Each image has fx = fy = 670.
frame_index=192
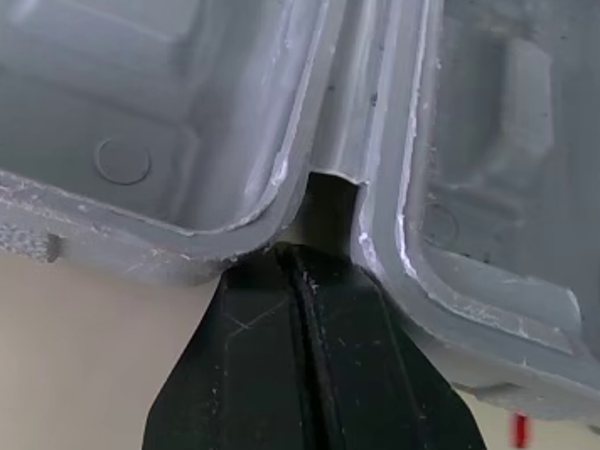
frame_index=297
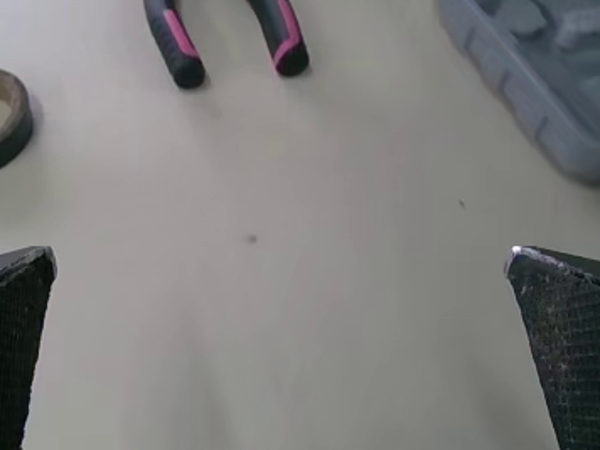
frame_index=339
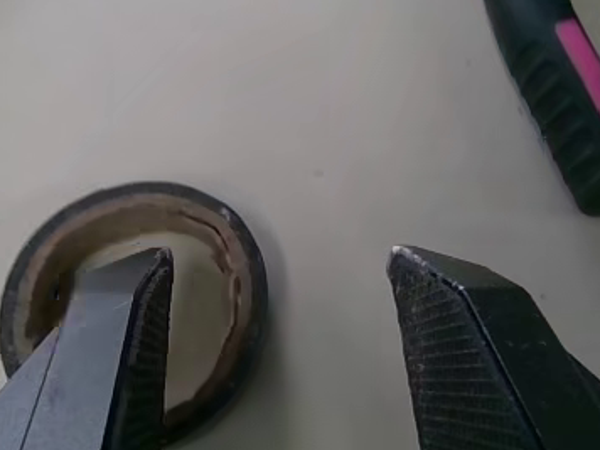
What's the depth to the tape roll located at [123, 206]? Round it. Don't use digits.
Ten centimetres

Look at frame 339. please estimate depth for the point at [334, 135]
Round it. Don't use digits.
Twelve centimetres

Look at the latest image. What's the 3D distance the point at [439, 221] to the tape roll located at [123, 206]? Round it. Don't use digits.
Five centimetres

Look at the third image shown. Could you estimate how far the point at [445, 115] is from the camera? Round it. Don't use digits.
Twelve centimetres

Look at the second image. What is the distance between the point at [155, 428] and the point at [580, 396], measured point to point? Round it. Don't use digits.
Twelve centimetres

